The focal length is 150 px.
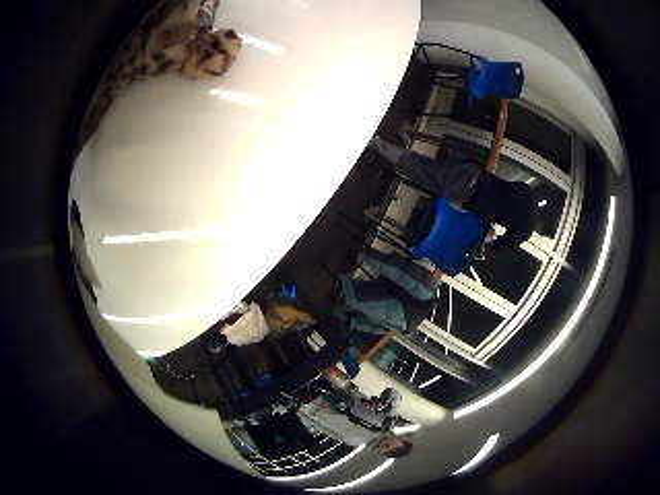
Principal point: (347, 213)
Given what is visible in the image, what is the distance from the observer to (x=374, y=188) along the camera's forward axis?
1.81 m

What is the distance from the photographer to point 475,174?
82.4 centimetres

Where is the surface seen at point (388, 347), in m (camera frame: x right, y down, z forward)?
(1.365, 4.793, 4.123)

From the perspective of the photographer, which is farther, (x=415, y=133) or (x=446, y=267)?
(x=415, y=133)

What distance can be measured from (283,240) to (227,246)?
0.06 metres

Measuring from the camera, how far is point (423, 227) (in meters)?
1.18

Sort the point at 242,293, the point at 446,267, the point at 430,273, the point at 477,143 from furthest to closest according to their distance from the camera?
the point at 477,143
the point at 430,273
the point at 446,267
the point at 242,293

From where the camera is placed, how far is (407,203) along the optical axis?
2.31 metres

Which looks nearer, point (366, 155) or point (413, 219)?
point (366, 155)

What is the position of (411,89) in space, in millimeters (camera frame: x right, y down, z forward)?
(781, -1506, 1556)

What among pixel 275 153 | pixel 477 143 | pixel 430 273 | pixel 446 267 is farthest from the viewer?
pixel 477 143

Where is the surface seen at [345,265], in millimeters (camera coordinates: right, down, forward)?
(-54, 758, 2043)

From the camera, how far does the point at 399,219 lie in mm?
2354

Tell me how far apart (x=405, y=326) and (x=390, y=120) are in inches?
74.03

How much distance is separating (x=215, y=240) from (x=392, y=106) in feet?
6.04

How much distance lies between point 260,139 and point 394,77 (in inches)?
8.19

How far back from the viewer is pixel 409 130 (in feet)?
5.98

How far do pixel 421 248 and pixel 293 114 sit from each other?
1.15 metres

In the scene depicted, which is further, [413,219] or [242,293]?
[413,219]

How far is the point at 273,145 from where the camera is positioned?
0.384ft

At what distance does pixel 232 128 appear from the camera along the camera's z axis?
0.09 metres

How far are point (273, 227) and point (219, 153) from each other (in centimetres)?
8.9

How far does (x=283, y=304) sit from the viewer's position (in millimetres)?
830
